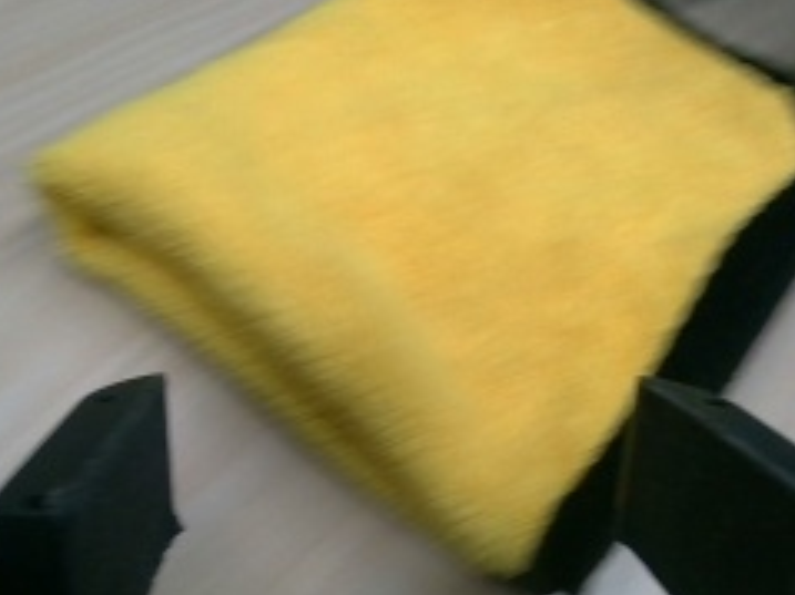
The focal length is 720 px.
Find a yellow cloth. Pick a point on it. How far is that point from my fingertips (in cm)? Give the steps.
Where the fingertips would meet: pixel (397, 423), depth ≈ 11.4 cm
Yellow cloth: pixel (420, 207), depth ≈ 18.9 cm
Ahead = object depth - fingertip depth = 18.9 - 11.4 = 7.5 cm
Right of the fingertips ≈ 1.2 cm
Down from the fingertips ≈ -5.2 cm
Total distance = sqrt(ahead^2 + right^2 + down^2) = sqrt(7.5^2 + 1.2^2 + (-5.2)^2) = 9.2 cm
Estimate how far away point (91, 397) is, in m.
0.091
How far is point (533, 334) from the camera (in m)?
0.170
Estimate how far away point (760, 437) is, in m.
0.080
